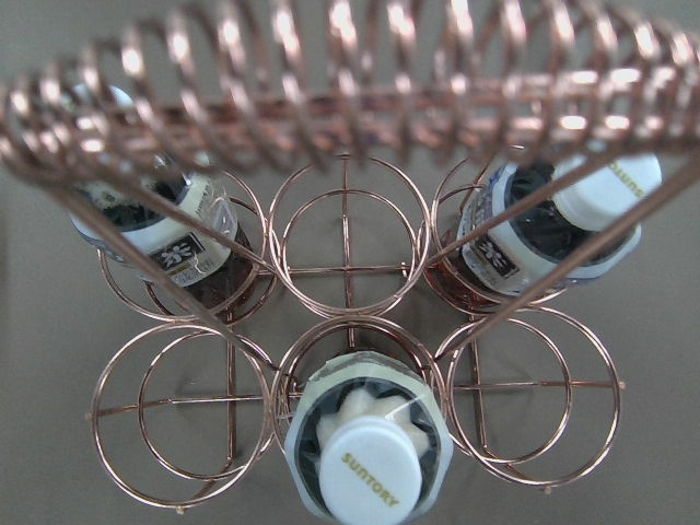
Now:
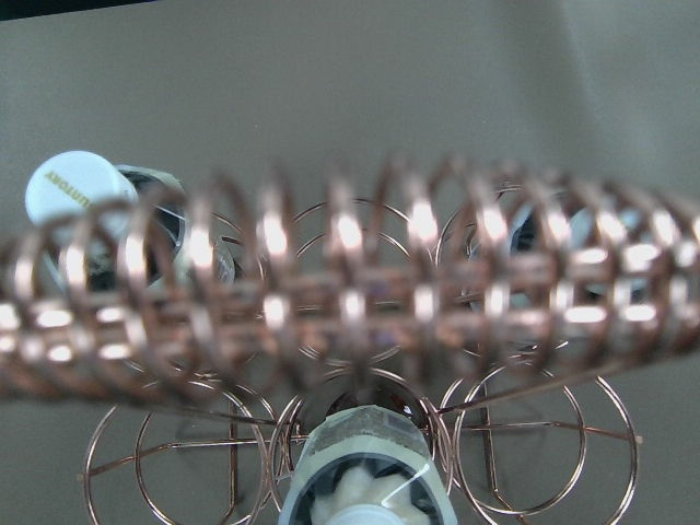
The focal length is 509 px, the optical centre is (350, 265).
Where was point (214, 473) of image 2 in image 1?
[213, 428]
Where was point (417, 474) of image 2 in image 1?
[416, 397]
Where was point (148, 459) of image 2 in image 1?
[149, 413]
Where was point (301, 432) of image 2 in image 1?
[297, 390]
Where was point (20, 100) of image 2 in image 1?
[22, 64]
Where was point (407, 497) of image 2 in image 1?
[407, 416]
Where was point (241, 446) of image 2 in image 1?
[239, 403]
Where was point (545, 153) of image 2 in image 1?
hidden
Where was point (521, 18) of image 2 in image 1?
out of view
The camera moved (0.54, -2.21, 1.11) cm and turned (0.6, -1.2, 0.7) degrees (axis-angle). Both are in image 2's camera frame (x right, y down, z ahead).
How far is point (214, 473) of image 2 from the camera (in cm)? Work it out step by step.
In image 1: (213, 428)
Lens distortion: small
Corrected for the turn = (213, 428) rotated by (-0.6, 1.2, -0.7) degrees = (226, 435)
Parallax in y = 435 − 473 = -38 px
Pixels from centre = 435 − 265 = 170 px
Depth = (focal length × move down − pixels from centre × move ahead) / parallax = (509 × (-2.21) − 170 × 1.11) / (-38) = (-1124.89 − 188.7) / (-38) = -1313.59 / (-38) = 34.6 cm
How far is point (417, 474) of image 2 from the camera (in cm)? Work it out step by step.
In image 1: (416, 397)
Lens distortion: small
Corrected for the turn = (416, 397) rotated by (-0.6, 1.2, -0.7) degrees = (429, 402)
Parallax in y = 402 − 474 = -72 px
Pixels from centre = 402 − 265 = 137 px
Depth = (focal length × move down − pixels from centre × move ahead) / parallax = (509 × (-2.21) − 137 × 1.11) / (-72) = (-1124.89 − 152.07) / (-72) = -1276.96 / (-72) = 17.7 cm
